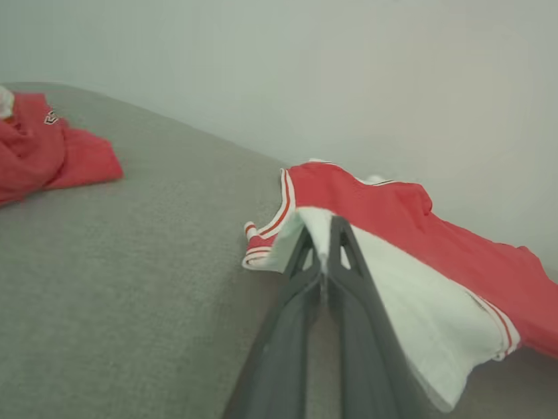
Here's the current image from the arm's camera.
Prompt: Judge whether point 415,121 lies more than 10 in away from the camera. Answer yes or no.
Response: yes

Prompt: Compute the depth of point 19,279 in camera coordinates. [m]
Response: 0.197 m

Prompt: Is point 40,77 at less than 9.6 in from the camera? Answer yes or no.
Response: no

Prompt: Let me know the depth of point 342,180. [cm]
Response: 41.6 cm

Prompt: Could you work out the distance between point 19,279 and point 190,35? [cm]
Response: 44.0 cm

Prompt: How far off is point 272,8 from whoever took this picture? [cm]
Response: 48.5 cm

